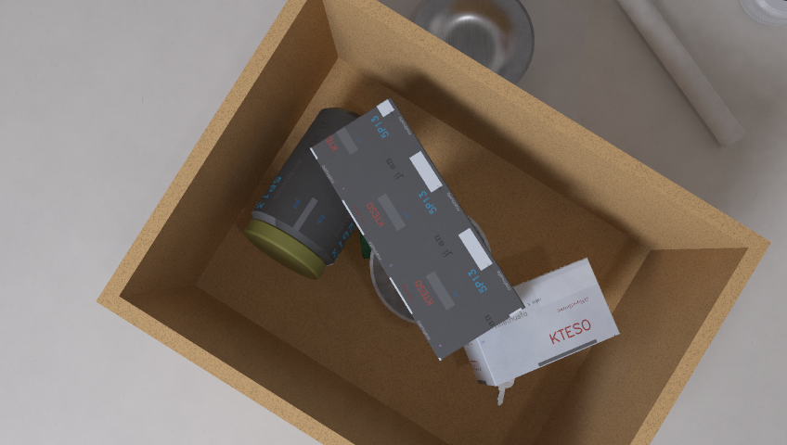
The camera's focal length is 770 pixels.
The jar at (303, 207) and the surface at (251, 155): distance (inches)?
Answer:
Roughly 3 inches in a straight line.
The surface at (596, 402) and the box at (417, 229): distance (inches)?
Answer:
Roughly 9 inches in a straight line.
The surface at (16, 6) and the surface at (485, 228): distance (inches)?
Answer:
Roughly 21 inches in a straight line.
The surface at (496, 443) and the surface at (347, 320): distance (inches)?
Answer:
Roughly 8 inches in a straight line.
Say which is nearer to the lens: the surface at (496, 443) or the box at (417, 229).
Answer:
Pretty sure it's the box at (417, 229).
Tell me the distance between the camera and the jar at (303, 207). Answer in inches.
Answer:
Approximately 26 inches.
